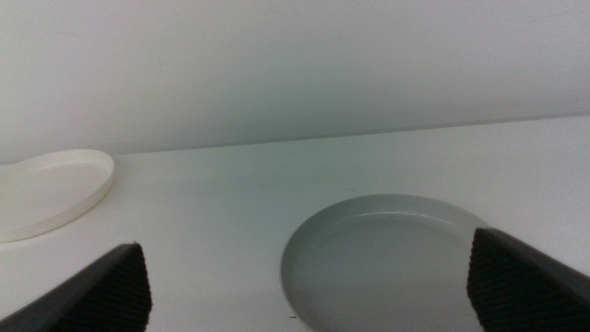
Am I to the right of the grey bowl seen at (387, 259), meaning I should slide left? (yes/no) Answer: No
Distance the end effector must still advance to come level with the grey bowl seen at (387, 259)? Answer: 21.5 centimetres
